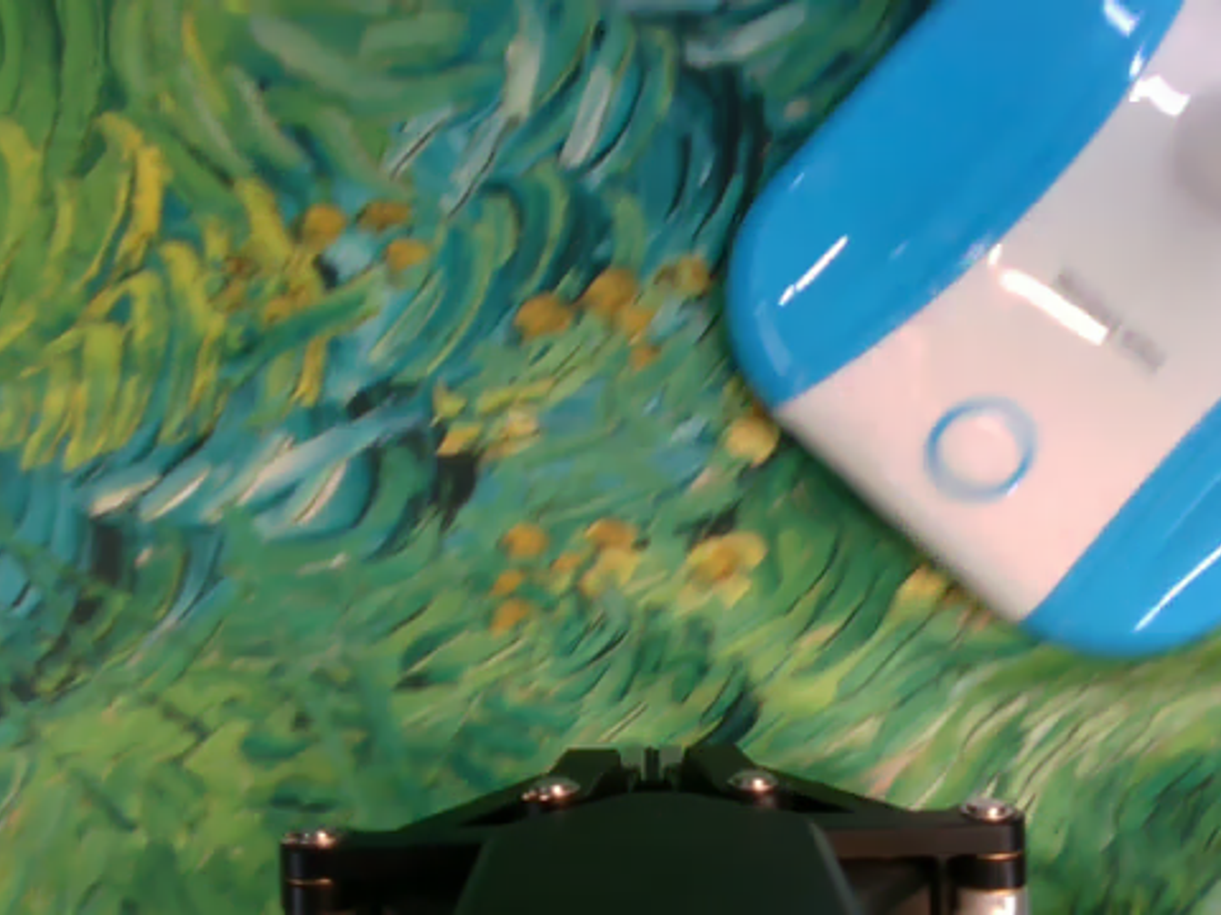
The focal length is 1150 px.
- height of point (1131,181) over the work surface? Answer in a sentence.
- Its height is 2.6 centimetres.
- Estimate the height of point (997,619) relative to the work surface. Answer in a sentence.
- It's 0.0 centimetres up.
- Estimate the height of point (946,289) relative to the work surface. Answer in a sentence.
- Its height is 2.4 centimetres.
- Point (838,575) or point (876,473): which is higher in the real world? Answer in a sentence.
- Point (876,473) is higher.
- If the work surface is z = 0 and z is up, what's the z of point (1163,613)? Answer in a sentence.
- Its height is 2.2 centimetres.
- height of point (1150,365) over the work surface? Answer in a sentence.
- It's 2.7 centimetres up.
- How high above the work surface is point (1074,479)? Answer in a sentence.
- It's 2.6 centimetres up.
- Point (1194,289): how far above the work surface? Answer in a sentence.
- It's 2.7 centimetres up.
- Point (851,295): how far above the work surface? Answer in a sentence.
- Its height is 2.2 centimetres.
